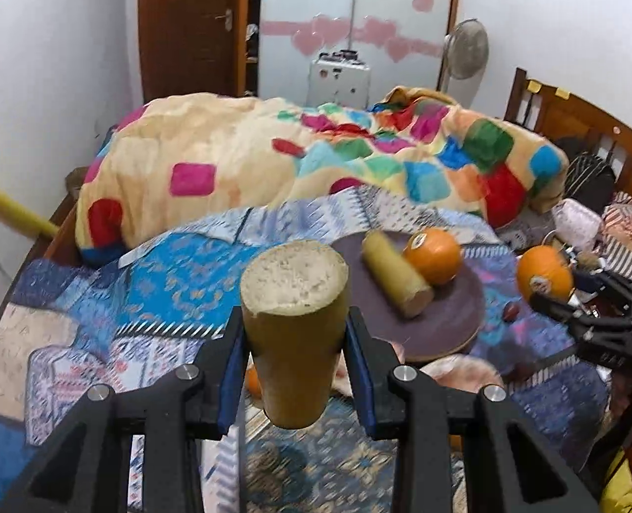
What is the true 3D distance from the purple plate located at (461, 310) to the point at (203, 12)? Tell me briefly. About 266.4 centimeters apart.
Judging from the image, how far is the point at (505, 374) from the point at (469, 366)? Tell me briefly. That's roughly 6.2 centimeters.
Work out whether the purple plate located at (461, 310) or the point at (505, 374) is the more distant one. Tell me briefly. The purple plate located at (461, 310), I'd say.
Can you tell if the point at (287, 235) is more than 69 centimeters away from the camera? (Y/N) N
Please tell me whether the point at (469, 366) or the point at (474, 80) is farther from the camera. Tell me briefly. It would be the point at (474, 80).
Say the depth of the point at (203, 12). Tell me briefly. Roughly 172.6 centimeters.
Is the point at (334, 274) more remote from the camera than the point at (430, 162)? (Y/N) N
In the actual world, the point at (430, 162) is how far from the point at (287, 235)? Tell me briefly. roughly 44.0 centimeters
